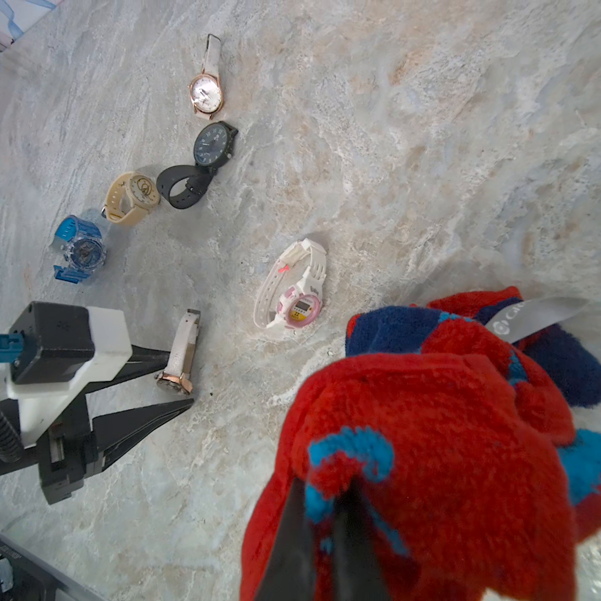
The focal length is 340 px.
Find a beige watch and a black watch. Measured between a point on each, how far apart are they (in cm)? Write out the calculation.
Beige watch: pixel (134, 189), depth ~ 32.5 cm
Black watch: pixel (215, 140), depth ~ 30.4 cm
Offset across the image ~ 9.1 cm
Depth offset = 32.5 - 30.4 = 2.1 cm
Distance = sqrt(offset across the image**2 + depth offset**2) = sqrt(9.1**2 + 2.1**2) = 9.3 cm
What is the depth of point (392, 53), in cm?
24.1
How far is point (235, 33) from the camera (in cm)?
32.0
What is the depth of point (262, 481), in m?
0.256
